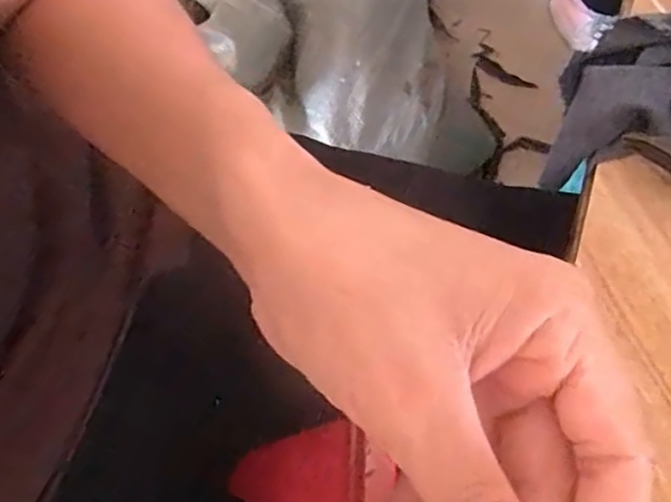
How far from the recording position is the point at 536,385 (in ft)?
0.53

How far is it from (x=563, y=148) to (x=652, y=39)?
0.06 metres

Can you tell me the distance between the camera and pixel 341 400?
156mm

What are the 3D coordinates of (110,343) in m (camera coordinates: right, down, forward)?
(-0.110, 0.044, 0.359)

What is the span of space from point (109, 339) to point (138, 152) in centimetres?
16.0

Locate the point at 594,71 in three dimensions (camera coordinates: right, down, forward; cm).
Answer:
(11.9, -8.2, 28.5)

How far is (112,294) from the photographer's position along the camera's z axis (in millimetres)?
363

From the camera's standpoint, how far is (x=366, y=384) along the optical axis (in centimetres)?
15.1

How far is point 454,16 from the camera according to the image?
103.8 cm

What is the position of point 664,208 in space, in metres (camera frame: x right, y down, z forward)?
(0.145, -0.018, 0.276)

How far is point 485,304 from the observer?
154mm

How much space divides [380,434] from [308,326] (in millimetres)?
29

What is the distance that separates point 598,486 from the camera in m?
0.15

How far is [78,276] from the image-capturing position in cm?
35.6

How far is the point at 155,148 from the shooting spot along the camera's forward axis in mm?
216
